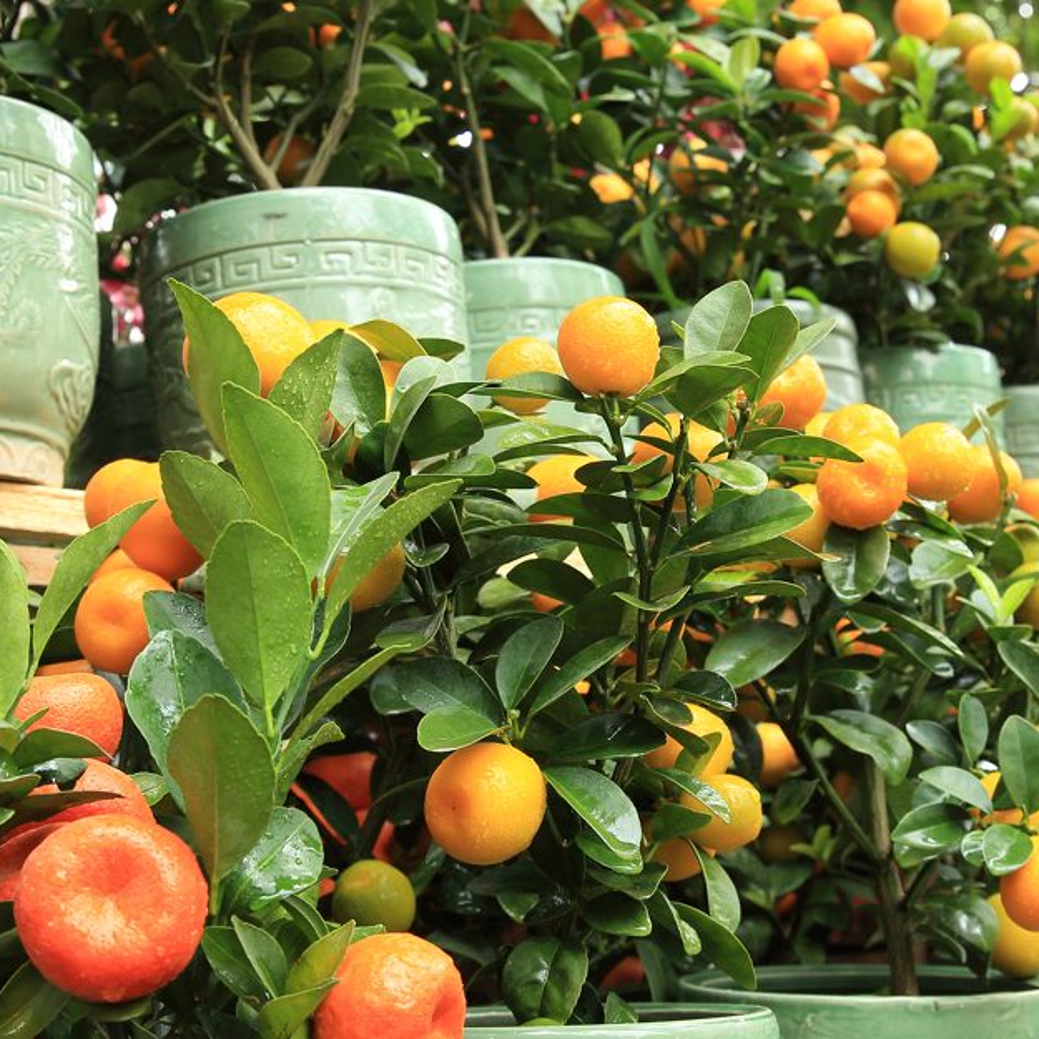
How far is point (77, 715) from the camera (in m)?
0.43
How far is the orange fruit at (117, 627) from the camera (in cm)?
47.9
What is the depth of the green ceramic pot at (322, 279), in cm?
69.9
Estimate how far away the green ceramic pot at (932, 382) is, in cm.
101.1
